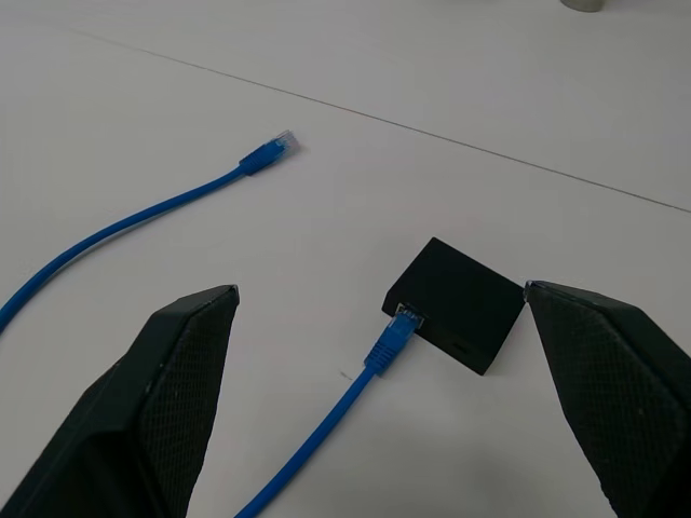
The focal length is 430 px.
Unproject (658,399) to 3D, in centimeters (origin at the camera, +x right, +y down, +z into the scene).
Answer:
(4.4, 2.0, 6.0)

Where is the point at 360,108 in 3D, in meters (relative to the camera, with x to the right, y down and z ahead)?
(0.010, -0.101, 0.291)

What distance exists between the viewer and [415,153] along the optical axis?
0.27 metres

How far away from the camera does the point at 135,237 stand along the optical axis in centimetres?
21.0

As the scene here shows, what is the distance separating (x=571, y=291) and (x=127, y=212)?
0.21 meters

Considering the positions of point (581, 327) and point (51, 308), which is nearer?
point (581, 327)

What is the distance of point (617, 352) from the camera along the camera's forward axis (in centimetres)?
6.9

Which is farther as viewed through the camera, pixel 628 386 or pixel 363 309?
pixel 363 309

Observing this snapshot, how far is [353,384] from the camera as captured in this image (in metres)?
0.17

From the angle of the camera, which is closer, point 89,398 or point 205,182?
point 89,398

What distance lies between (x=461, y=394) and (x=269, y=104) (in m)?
0.22

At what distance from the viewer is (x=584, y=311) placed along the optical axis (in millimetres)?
78

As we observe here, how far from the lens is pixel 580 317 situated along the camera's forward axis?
7.9cm

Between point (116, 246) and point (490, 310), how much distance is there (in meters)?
0.18

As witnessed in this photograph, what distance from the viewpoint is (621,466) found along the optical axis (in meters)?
0.07

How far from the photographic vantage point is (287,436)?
157 mm

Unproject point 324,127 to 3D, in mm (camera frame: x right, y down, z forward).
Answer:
(-13, -83, 274)

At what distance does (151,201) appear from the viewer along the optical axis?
0.740 ft

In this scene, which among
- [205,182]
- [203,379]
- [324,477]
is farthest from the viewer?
[205,182]

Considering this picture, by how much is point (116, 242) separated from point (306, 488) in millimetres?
145

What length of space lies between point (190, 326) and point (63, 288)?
0.15 m

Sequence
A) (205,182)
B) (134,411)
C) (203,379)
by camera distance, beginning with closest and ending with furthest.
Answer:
1. (134,411)
2. (203,379)
3. (205,182)

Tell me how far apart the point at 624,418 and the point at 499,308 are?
0.11 m
